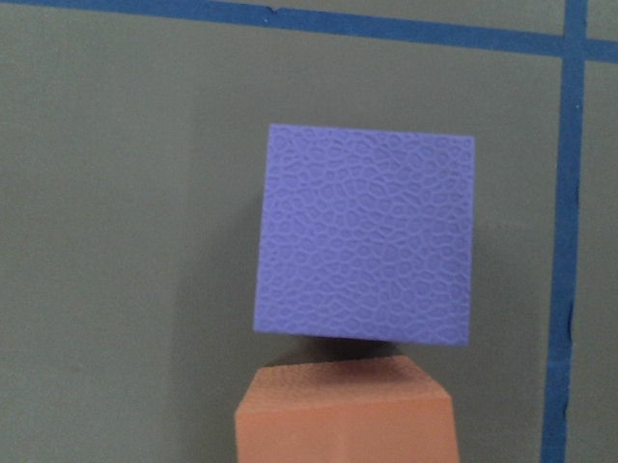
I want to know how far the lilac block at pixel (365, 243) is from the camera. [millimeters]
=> 126
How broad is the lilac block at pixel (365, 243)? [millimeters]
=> 59
